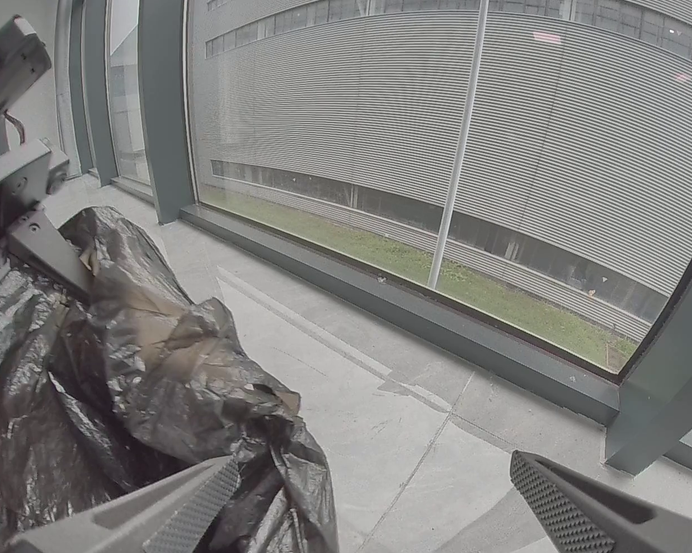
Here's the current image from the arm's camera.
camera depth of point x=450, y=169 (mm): 449
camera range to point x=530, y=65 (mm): 308
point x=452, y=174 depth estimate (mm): 450
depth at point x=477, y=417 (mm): 340
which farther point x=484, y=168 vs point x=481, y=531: point x=484, y=168
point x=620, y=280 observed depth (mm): 319
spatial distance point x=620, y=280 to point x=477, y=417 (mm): 298
